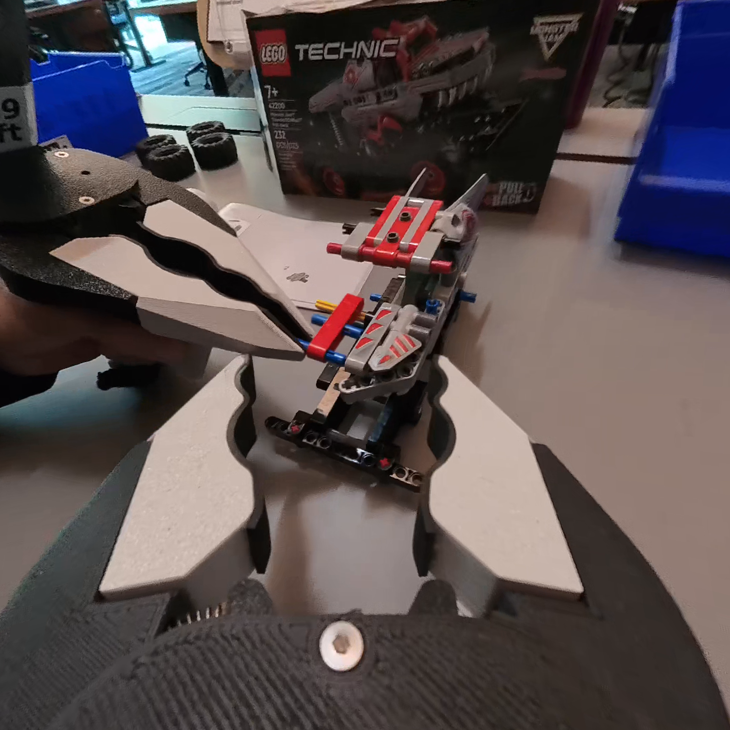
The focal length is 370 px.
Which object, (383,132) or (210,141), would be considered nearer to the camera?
(383,132)

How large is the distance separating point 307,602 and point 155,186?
0.676ft

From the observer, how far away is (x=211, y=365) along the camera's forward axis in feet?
0.808

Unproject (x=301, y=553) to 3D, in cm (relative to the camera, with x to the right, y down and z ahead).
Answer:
(-2.9, 8.6, 16.1)

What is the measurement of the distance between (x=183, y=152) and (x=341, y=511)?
494 millimetres

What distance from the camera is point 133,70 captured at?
13.237 ft

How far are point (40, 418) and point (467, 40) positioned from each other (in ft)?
1.277

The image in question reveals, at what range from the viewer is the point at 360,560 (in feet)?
0.519

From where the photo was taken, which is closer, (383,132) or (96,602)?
(96,602)

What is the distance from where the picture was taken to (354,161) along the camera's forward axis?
37.0 cm

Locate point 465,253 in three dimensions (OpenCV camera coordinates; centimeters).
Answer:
(4.8, -5.3, 18.9)

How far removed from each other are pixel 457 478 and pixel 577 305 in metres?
0.232

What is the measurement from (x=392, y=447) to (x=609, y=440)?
11.2 centimetres

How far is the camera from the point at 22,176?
15.4cm

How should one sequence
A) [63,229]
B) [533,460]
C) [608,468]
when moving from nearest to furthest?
[533,460] → [63,229] → [608,468]

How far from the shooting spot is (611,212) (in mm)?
347

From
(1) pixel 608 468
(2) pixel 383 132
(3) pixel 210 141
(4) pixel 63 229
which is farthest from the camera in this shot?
(3) pixel 210 141

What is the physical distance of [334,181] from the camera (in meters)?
0.391

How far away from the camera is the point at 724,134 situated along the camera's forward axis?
430 mm

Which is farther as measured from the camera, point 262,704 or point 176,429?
point 176,429

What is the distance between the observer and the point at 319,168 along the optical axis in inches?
15.26

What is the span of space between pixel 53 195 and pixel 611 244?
1.187ft

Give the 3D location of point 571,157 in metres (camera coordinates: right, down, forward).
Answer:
(0.220, -0.220, 0.430)
